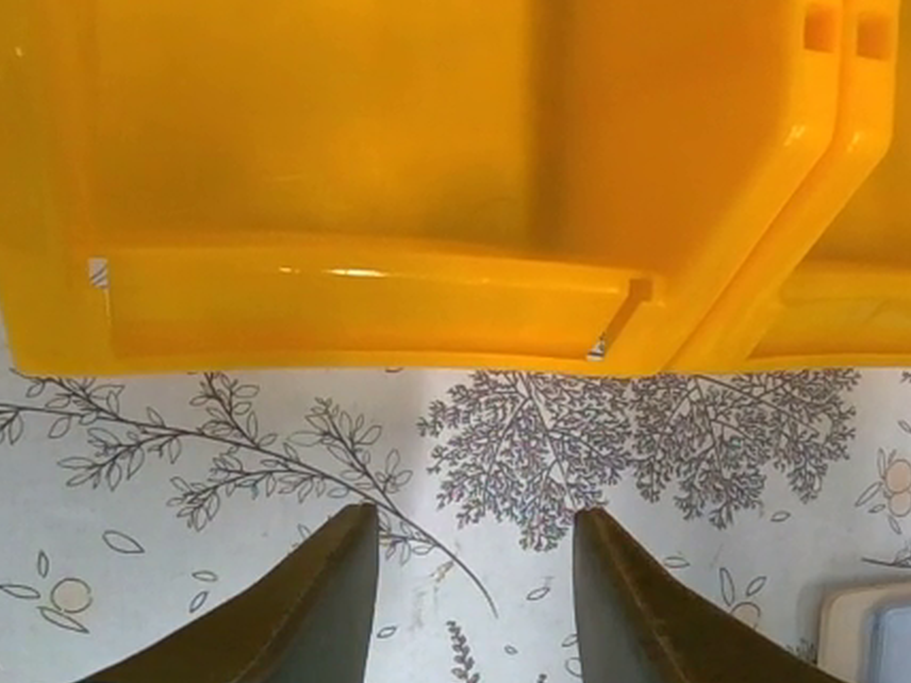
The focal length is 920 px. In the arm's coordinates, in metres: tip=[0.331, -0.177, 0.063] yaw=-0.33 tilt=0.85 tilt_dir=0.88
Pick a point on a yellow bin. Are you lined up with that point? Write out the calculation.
Yellow bin: pixel (382, 124)
Spot straight below the gripper: (385, 468)
Gap right in the image ≈ -0.001 m
Gap up in the image ≈ 0.074 m
Image right, in the arm's axes = (cos(yaw), sin(yaw)) = (cos(-0.33), sin(-0.33)) = (0.946, -0.324)
Image up, in the arm's axes = (-sin(yaw), cos(yaw)) = (0.324, 0.946)
Move = gap right × image right + gap up × image up = -0.001 × (0.946, -0.324) + 0.074 × (0.324, 0.946) = (0.023, 0.070) m
New position = tip + move = (0.331, -0.177) + (0.023, 0.070) = (0.354, -0.107) m
Length of the move = √(0.023² + 0.070²) = 0.074 m
Lined up (within 0.02 m)? 0.074 ≥ 0.02, so no
